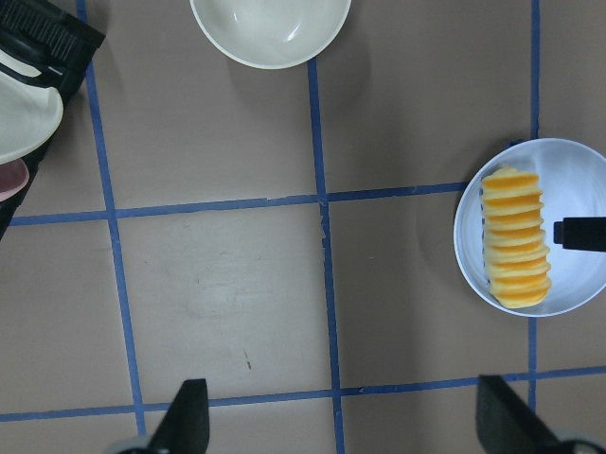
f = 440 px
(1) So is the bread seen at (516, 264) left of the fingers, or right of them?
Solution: right
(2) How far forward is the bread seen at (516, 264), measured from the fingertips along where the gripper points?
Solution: 307 millimetres
